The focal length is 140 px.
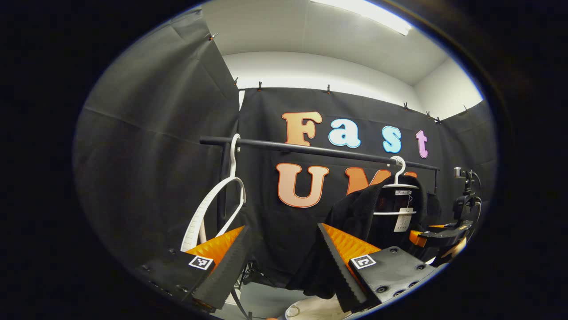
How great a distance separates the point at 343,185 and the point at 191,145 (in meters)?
0.896

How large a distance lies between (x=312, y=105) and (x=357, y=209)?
0.935 meters

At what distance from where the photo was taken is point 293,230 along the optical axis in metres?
0.910

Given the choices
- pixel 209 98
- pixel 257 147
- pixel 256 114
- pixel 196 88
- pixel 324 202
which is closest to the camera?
pixel 257 147

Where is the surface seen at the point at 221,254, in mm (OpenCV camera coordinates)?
(-49, 83, 81)

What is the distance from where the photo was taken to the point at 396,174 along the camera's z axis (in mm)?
331

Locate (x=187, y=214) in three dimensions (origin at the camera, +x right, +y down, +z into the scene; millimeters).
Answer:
(-388, 240, 439)

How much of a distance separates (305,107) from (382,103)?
765 millimetres

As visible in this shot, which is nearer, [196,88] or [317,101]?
[196,88]

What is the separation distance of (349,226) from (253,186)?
0.734 meters

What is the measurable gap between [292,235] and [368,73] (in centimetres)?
315.3

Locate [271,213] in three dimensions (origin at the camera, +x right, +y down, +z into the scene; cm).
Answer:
(-8.3, 41.9, 95.4)

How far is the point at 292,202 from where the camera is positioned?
912 mm

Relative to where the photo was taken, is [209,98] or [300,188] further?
[300,188]

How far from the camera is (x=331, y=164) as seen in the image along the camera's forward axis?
0.891m

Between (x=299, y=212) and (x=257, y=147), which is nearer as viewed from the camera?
(x=257, y=147)

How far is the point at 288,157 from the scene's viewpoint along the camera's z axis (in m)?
0.946

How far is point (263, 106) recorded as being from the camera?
1.060 metres

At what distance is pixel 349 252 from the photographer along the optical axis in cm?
8.0

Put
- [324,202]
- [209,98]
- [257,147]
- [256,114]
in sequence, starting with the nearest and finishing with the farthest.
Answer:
[257,147] < [209,98] < [324,202] < [256,114]

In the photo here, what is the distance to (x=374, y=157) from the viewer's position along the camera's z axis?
0.318 m

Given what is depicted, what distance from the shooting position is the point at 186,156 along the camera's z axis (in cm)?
46.4

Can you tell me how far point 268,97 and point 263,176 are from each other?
2.440 feet
